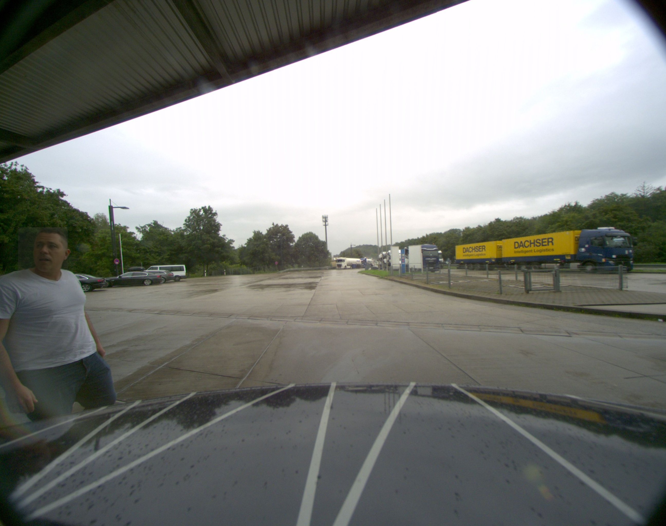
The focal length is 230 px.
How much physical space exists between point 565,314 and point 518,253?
25976 millimetres

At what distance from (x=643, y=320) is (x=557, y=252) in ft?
76.0

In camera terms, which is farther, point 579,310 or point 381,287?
point 381,287

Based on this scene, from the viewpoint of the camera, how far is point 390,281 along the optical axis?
19710mm

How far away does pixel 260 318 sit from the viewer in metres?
7.32

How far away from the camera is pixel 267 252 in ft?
181

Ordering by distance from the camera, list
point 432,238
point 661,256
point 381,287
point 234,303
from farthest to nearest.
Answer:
point 432,238 → point 661,256 → point 381,287 → point 234,303

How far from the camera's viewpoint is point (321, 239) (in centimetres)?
6642

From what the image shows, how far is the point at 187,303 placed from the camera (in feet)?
35.1

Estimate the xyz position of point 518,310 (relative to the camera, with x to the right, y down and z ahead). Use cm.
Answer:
(587, 143, 746)

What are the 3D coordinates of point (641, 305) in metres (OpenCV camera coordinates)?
(9.02, 1.17, 6.86)

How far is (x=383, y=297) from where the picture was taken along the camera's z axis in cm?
1116

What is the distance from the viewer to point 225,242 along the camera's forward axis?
4364 cm

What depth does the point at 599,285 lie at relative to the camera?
9202mm

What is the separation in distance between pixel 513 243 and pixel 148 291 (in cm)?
3679

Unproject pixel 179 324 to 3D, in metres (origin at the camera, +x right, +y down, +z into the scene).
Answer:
(-4.60, 1.75, 6.97)

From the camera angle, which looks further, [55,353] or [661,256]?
[661,256]

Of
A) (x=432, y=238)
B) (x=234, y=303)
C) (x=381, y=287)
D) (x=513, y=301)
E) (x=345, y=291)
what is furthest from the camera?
(x=432, y=238)

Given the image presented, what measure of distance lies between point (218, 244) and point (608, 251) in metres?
50.0

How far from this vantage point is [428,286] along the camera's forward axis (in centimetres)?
1339

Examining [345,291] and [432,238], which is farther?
[432,238]

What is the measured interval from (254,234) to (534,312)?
58.3 m

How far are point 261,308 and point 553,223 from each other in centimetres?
5096
